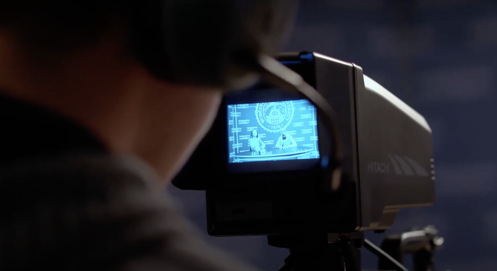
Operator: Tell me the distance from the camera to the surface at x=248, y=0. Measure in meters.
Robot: 0.73
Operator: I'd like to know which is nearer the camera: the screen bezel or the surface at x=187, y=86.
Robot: surface at x=187, y=86
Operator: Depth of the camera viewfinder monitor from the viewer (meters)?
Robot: 1.24
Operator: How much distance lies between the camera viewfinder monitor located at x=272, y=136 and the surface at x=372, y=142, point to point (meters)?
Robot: 0.15
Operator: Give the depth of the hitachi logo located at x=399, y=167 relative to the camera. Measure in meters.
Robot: 1.29
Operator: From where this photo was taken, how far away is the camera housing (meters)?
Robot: 1.20
